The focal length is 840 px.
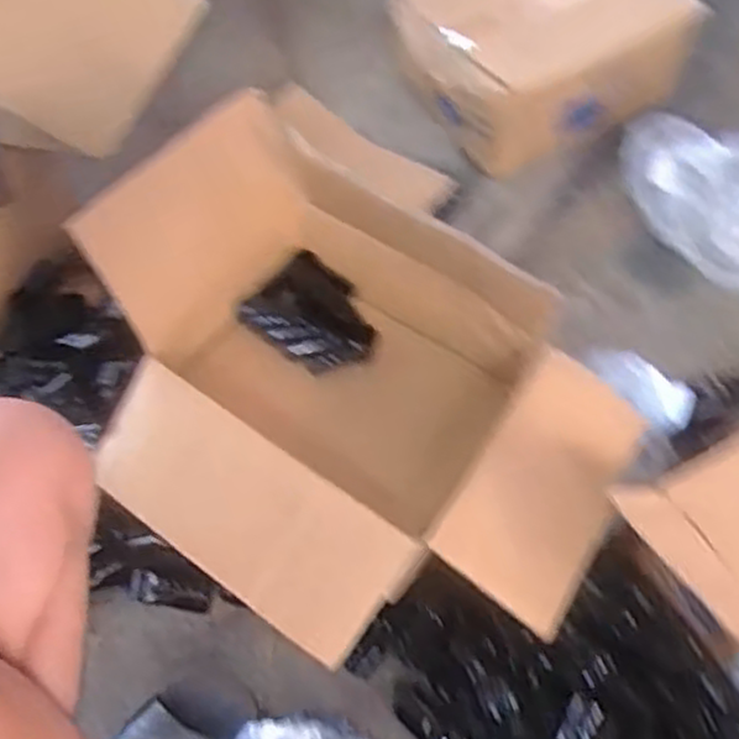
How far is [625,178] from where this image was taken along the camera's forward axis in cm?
115.5

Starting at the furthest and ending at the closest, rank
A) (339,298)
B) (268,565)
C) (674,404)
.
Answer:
(339,298) > (674,404) > (268,565)

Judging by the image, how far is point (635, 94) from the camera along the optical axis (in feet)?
3.90

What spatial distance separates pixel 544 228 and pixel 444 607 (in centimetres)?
53.7

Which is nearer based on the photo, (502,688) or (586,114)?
(502,688)

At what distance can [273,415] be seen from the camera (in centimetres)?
92.2

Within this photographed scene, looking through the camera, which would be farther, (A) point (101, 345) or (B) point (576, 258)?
(B) point (576, 258)

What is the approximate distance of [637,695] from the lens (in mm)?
767

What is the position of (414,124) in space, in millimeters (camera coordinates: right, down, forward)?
(62, -352, 1250)

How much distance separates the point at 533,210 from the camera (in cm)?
112.9

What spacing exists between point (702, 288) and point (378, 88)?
0.55 metres

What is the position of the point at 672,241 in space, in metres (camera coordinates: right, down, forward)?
(0.372, -0.156, 1.085)

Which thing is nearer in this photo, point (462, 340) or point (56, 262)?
point (462, 340)

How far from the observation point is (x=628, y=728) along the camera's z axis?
2.478 feet

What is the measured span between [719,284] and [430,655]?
596 mm

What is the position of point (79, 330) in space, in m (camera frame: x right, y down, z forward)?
(-0.347, -0.046, 0.987)

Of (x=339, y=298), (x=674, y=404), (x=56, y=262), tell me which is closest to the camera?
(x=674, y=404)

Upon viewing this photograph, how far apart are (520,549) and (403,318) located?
354 millimetres

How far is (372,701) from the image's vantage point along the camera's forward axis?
2.638ft

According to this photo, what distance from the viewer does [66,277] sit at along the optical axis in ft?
3.60

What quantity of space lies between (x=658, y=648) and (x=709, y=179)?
0.59m

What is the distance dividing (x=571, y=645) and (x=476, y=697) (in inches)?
3.99

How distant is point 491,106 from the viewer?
3.781 ft
